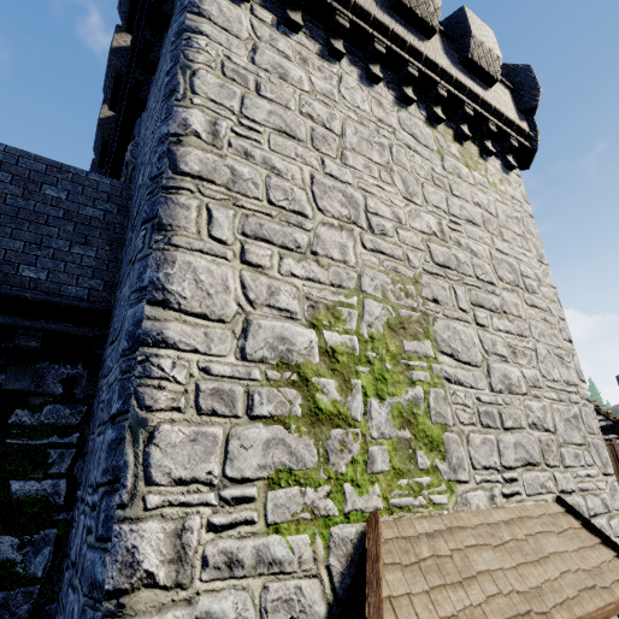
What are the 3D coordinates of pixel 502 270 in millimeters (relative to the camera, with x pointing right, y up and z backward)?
(4250, 860, -8513)

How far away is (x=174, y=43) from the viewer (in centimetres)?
591

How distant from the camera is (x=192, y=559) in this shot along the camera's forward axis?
3.38 m

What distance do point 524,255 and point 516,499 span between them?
5.77m

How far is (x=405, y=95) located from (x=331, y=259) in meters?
5.25

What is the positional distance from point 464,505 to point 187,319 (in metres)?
4.55

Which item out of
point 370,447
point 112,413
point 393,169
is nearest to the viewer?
point 112,413

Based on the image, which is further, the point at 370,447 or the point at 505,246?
the point at 505,246

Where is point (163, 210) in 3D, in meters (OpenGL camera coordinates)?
(-1.73, 1.17, -4.55)

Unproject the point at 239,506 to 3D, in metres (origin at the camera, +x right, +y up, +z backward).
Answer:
(-0.69, -1.92, -3.75)

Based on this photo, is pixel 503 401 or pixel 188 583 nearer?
pixel 188 583

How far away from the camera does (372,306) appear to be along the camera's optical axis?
5806 millimetres

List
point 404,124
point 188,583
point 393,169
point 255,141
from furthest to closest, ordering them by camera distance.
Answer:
point 404,124 > point 393,169 > point 255,141 > point 188,583

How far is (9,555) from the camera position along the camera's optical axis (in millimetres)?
4872

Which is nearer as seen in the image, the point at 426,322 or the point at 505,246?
the point at 426,322

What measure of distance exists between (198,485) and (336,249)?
3673 millimetres

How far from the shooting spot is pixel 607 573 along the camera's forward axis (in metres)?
5.66

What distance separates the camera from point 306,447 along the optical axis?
437 centimetres

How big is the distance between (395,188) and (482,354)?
3.45 meters

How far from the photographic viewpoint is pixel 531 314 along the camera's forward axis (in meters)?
8.52

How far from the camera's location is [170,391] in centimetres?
377

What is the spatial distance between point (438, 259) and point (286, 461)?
484 centimetres

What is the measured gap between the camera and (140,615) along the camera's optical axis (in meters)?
3.05
